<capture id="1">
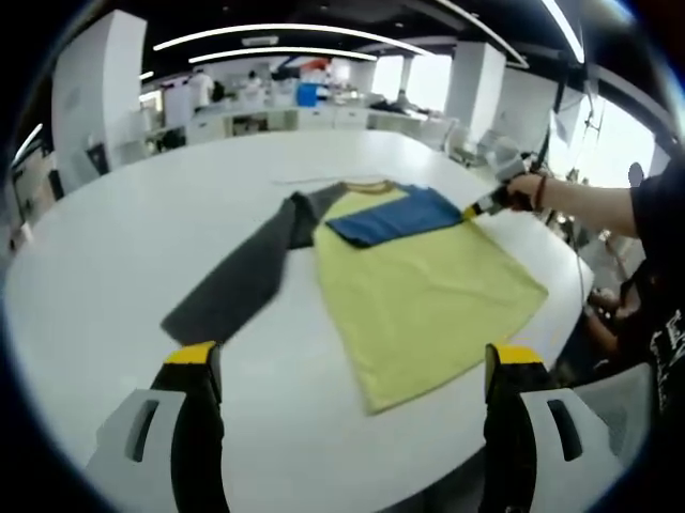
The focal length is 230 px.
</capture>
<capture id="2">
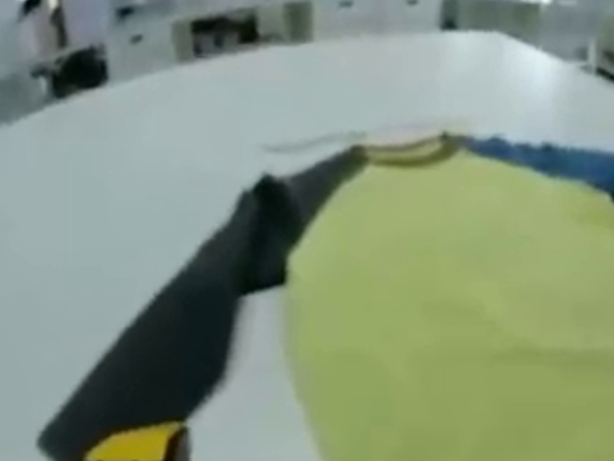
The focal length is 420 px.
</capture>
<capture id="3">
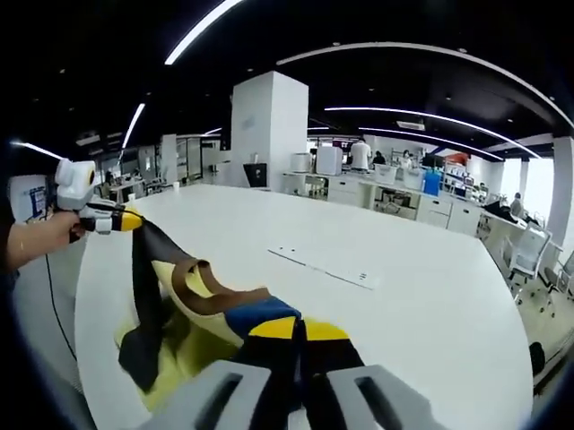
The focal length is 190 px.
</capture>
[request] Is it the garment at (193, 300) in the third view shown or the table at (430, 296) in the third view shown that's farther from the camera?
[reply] The table is farther.
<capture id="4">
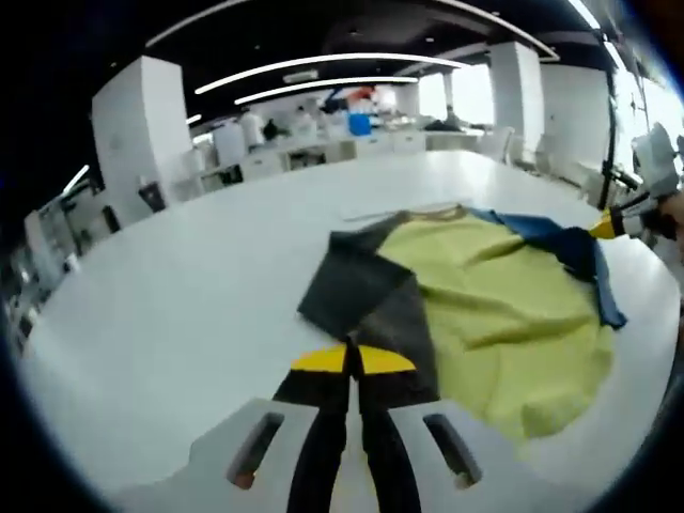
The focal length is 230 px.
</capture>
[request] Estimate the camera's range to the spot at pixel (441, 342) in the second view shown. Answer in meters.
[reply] Somewhere near 0.266 meters.
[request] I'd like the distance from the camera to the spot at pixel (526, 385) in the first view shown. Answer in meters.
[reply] I'd estimate 0.057 meters.
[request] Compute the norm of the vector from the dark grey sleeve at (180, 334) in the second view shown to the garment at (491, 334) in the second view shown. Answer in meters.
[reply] Just about 0.225 meters.
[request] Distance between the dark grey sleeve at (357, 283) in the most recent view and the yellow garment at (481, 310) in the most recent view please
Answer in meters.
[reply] The distance is about 0.138 meters.
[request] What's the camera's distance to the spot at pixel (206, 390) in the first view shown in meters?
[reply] Roughly 0.062 meters from the viewpoint.
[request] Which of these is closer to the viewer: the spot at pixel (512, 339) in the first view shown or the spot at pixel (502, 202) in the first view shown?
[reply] The spot at pixel (512, 339) in the first view shown is closer to the camera.
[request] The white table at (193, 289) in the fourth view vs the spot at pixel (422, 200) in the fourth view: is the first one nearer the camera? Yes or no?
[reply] yes
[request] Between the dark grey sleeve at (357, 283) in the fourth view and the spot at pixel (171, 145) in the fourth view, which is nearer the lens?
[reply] It's the dark grey sleeve at (357, 283) in the fourth view.
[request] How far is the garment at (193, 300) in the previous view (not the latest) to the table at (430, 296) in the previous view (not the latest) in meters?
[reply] About 0.438 meters.
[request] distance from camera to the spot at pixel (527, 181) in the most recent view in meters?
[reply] 0.552 meters, roughly.
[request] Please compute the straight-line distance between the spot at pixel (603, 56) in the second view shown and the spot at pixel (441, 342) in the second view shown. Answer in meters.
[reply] About 3.580 meters, straight-line.
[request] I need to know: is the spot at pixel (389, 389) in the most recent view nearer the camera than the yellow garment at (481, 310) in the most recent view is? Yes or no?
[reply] yes
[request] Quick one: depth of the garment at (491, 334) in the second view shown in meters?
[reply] Looks like 0.263 meters.
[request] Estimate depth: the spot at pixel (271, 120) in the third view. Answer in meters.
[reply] Roughly 2.451 meters.
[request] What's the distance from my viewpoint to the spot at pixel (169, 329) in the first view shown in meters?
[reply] The spot at pixel (169, 329) in the first view shown sits about 0.192 meters away.
